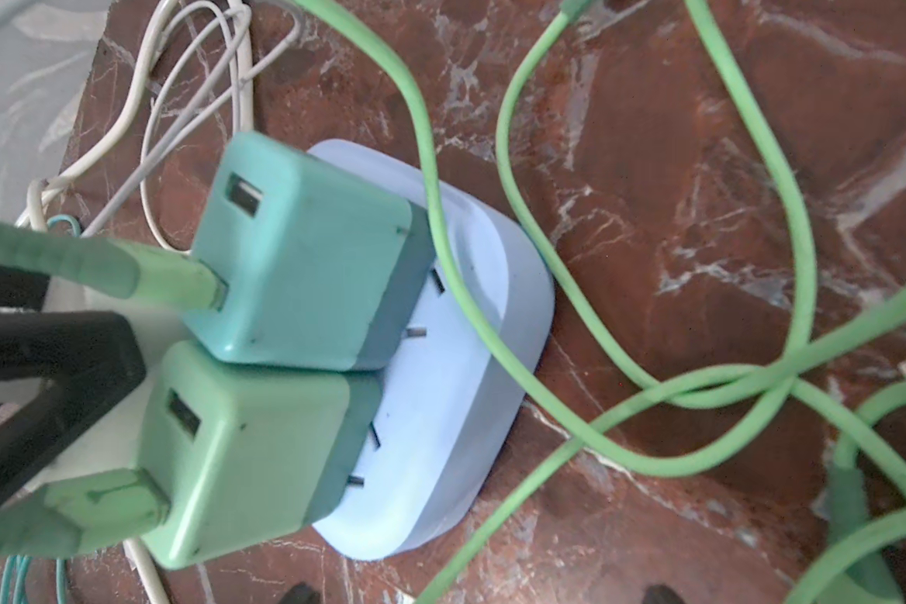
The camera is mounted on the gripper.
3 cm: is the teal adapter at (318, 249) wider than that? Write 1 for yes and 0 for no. 1
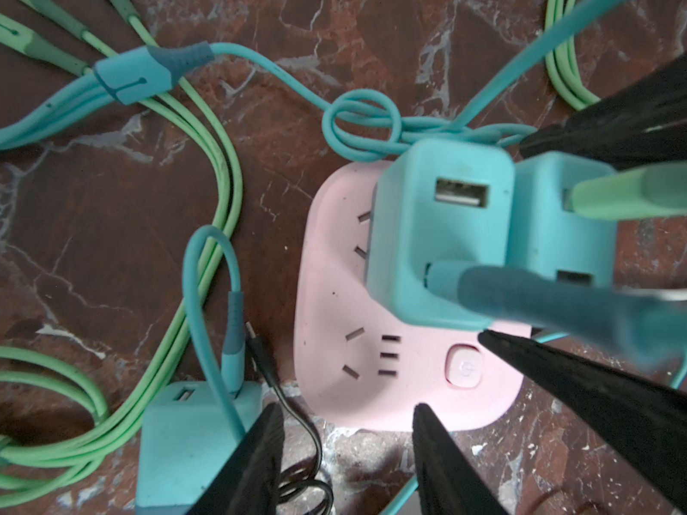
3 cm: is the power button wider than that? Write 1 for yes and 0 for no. 0
